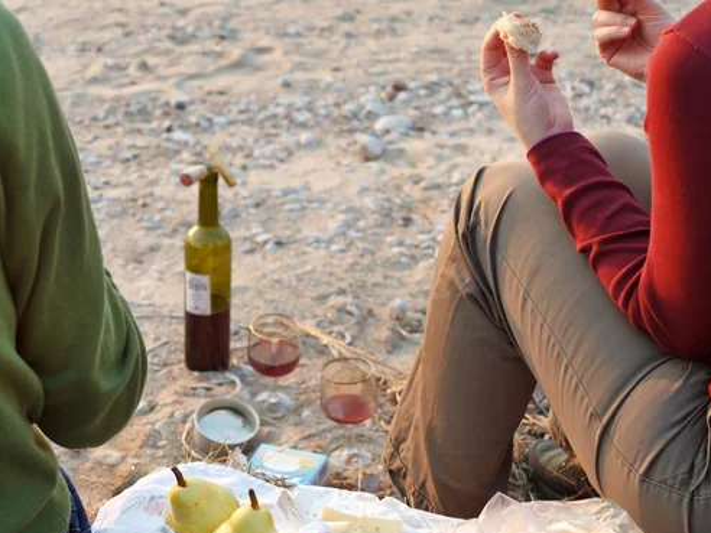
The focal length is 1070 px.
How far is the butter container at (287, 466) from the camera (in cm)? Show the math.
Edges: (249, 458), (323, 472)
Actual span ≈ 21.3 cm
Span in pixels = √((323 − 249)² + (472 − 458)²) = 75 px
Depth = focal length × actual span / span in pixels = 1070 × 21.3 / 75 = 303.9 cm
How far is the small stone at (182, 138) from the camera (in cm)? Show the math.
Edges: (164, 134), (195, 142)
Actual span ≈ 16.0 cm
Span in pixels = √((195 − 164)² + (142 − 134)²) = 32 px
Depth = focal length × actual span / span in pixels = 1070 × 16.0 / 32 = 535.0 cm
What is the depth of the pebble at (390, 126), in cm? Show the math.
Edges: (373, 126), (412, 122)
Actual span ≈ 20.4 cm
Span in pixels = √((412 − 373)² + (126 − 122)²) = 39 px
Depth = focal length × actual span / span in pixels = 1070 × 20.4 / 39 = 559.7 cm
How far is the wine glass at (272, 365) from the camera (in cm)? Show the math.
Edges: (274, 313), (274, 418)
Actual span ≈ 35.2 cm
Span in pixels = 418 − 313 = 105 px
Depth = focal length × actual span / span in pixels = 1070 × 35.2 / 105 = 358.7 cm
